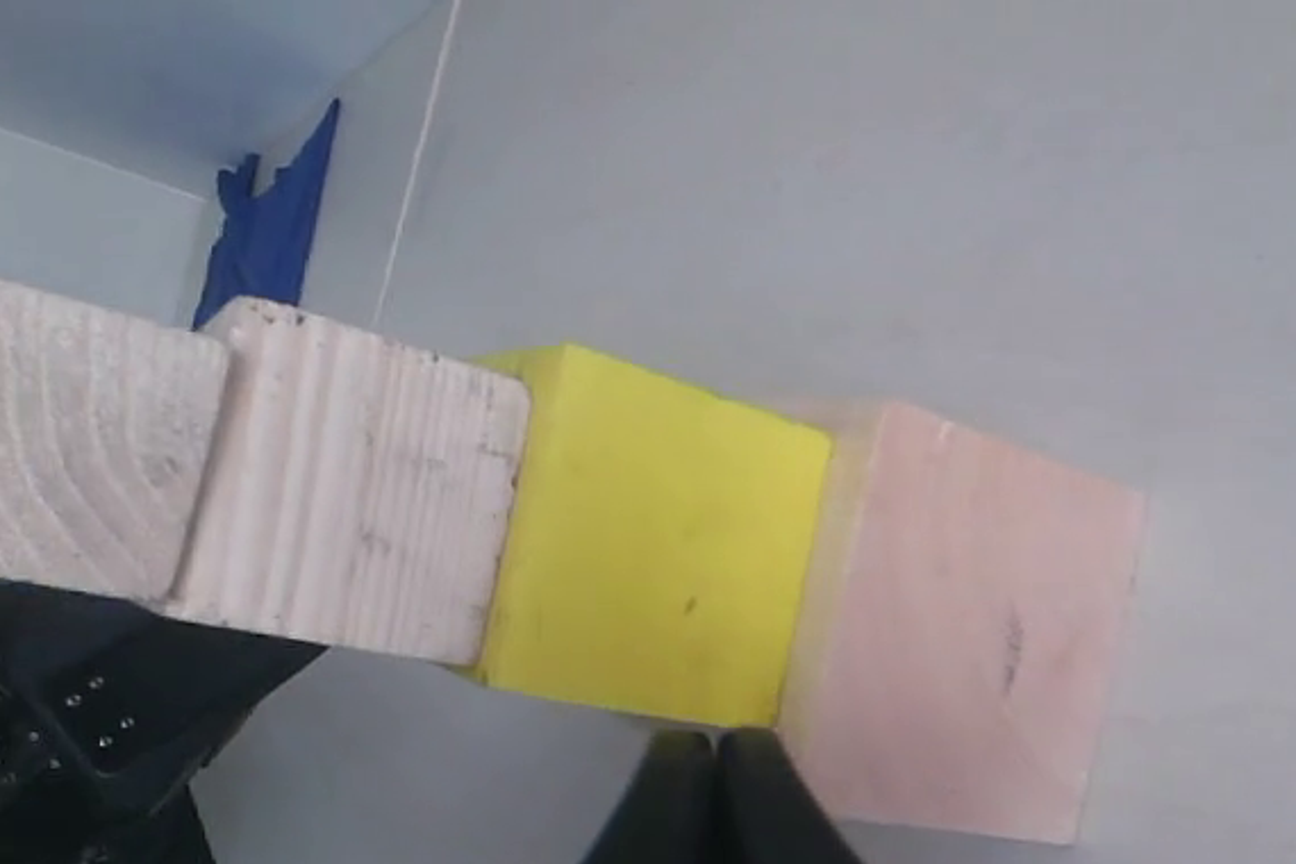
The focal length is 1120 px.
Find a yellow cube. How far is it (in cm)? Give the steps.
Location: (662, 528)
Edge pixels: (597, 704), (661, 376)
Size in pixels = sqrt((661 - 597)**2 + (704 - 376)**2) = 334 px
Physical size ~ 5.7 cm
Distance = focal length * physical size / size in pixels = 1120 * 5.7 / 334 = 19.1 cm
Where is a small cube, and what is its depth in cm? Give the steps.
Location: (969, 580)
Edge pixels: (931, 826), (977, 433)
Size in pixels = sqrt((977 - 931)**2 + (826 - 433)**2) = 396 px
Physical size ~ 7.8 cm
Distance = focal length * physical size / size in pixels = 1120 * 7.8 / 396 = 22.1 cm
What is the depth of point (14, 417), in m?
0.15
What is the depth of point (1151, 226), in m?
0.27
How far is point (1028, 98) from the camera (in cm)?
31.5
